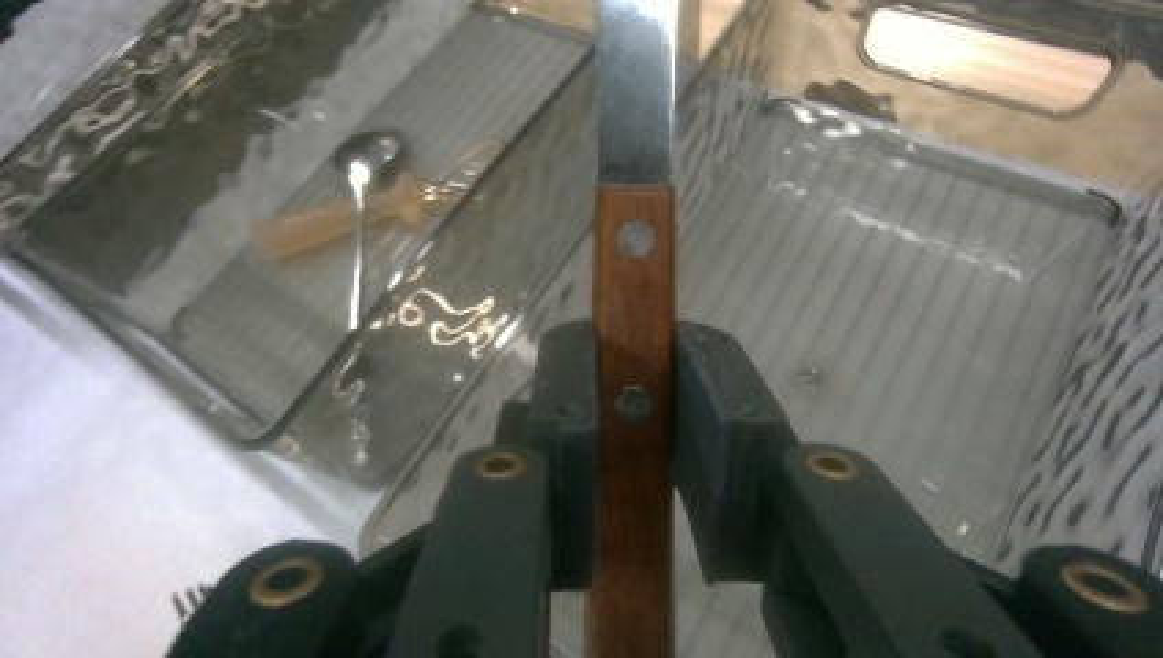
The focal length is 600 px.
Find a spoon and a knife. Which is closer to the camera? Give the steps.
Spoon: at (360, 206), depth: about 28.2 cm
Knife: at (632, 289), depth: about 8.5 cm
Depths: 8.5 < 28.2
Answer: knife
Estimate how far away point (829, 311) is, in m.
0.238
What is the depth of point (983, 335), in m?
0.224
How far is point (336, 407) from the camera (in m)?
0.185
